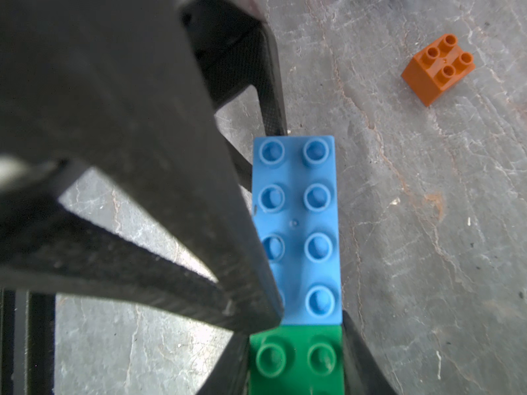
Suppose the picture is mirrored left-to-right. Is the blue brick at column 295, row 195 then to the right or left of the orange brick at column 440, row 65?
Right
If someone who confuses left with right were asked to point at the object on the right here, which would they point at, the blue brick at column 295, row 195 or the orange brick at column 440, row 65?
The blue brick
Ranking the objects by how close they appear to the image's bottom edge, closest first, does the blue brick at column 295, row 195 rank above the orange brick at column 440, row 65?
Yes
If the robot collected items in top-down order as shown in the photo, which of the orange brick at column 440, row 65 or the blue brick at column 295, row 195 would be collected later?
The blue brick
